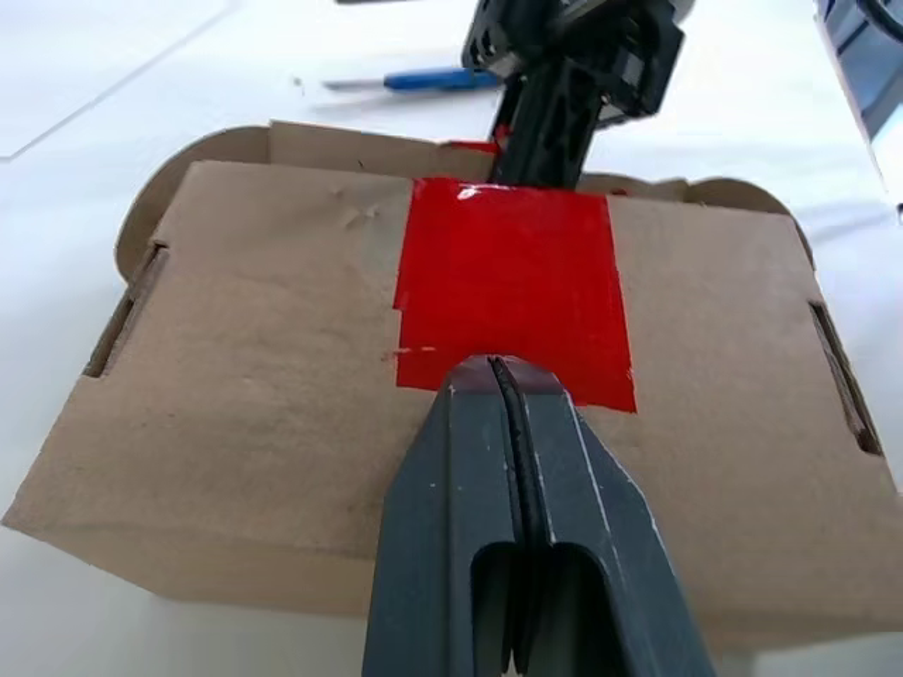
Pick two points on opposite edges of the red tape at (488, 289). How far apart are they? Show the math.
True size ≈ 4.9 cm
Endpoints: (396, 279), (622, 304)
Size in the image = √((622 − 396)² + (304 − 279)²) = 227 px
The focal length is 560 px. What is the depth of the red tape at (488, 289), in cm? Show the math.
Depth = focal length × true size / size in the image = 560 × 4.9 / 227 = 12.1 cm
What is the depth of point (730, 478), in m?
0.100
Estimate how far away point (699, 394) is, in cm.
10.9
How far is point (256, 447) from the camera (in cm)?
9.6
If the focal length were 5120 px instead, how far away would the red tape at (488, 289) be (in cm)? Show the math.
Depth = focal length × true size / size in the image = 5120 × 4.9 / 227 = 110.5 cm
